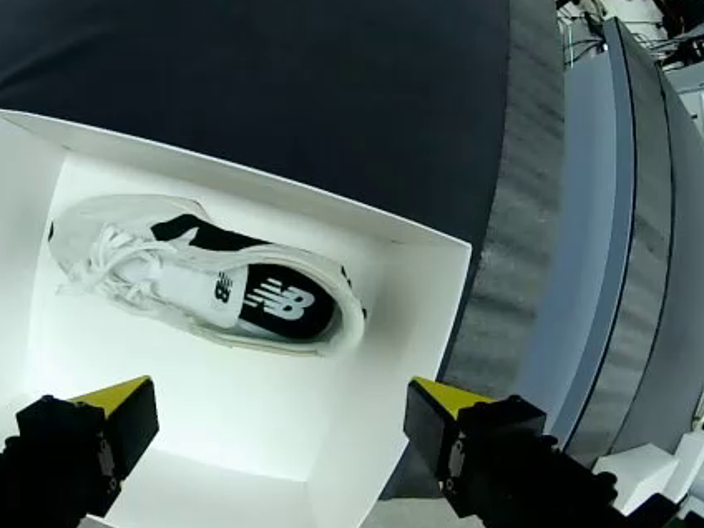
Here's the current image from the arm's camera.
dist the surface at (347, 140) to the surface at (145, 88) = 22.4 cm
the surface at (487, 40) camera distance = 39.2 cm
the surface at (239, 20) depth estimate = 30.8 cm
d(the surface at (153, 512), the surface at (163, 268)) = 22.3 cm
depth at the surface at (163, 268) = 23.6 cm
